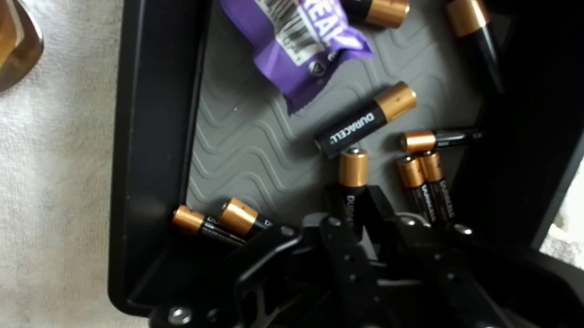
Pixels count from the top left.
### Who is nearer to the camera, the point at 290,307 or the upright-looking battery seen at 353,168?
Should be the point at 290,307.

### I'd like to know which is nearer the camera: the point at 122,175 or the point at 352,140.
The point at 122,175.

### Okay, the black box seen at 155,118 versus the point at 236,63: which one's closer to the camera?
The black box seen at 155,118 is closer to the camera.

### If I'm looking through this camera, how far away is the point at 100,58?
About 15.3 cm.

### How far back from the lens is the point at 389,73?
Looks like 15.9 cm.

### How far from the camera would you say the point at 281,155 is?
The depth is 16.9 cm.

